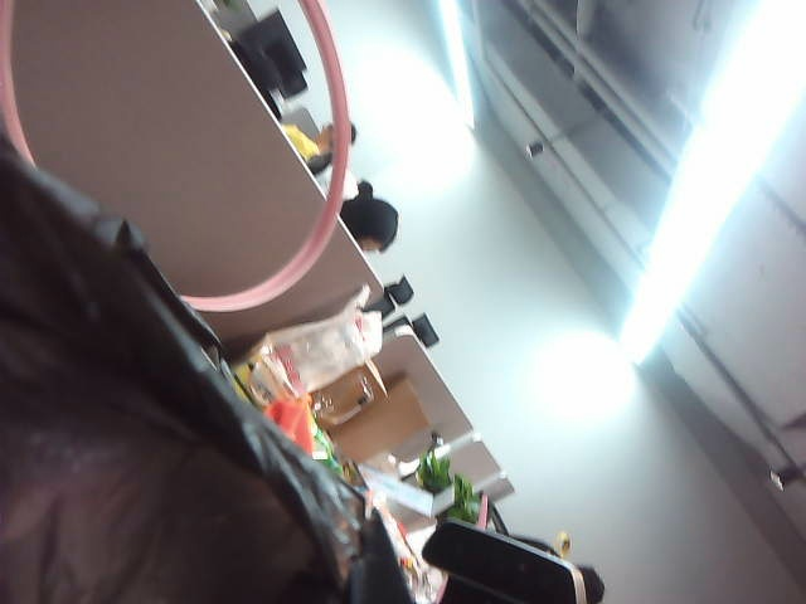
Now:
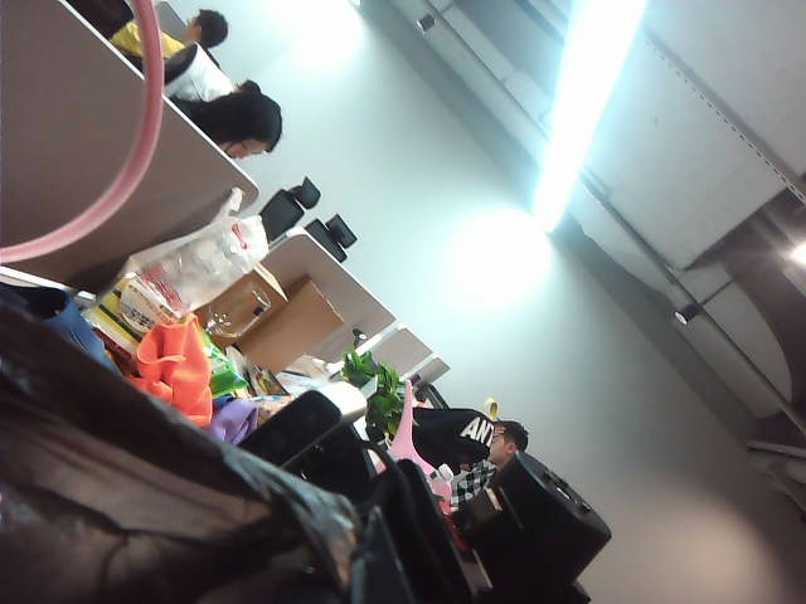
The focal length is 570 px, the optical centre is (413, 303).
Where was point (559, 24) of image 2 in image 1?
[667, 164]
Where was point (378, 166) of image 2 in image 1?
[470, 275]
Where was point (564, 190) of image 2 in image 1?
[657, 324]
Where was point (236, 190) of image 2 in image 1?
[365, 288]
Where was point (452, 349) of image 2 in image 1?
[522, 471]
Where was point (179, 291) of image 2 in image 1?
[300, 372]
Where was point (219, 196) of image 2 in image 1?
[350, 291]
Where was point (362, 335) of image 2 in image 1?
[439, 440]
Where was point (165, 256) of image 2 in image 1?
[295, 338]
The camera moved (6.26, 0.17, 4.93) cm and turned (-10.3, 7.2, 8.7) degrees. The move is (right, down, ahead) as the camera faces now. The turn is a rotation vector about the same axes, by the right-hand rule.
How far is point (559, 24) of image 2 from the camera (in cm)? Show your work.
Same point in image 1: (667, 164)
Lens distortion: small
With the camera's turn undone = (667, 164) rotated by (10.3, -7.2, -8.7) degrees = (567, 25)
Disparity in x = 567 - 559 = 8 px, too small to triangulate
Depth by eye ≈ 347.4 cm
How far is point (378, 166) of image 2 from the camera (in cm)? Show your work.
Same point in image 1: (470, 275)
Lens distortion: small
With the camera's turn undone = (470, 275) rotated by (10.3, -7.2, -8.7) degrees = (386, 168)
Disparity in x = 386 - 378 = 8 px, too small to triangulate
Depth by eye ≈ 491.6 cm
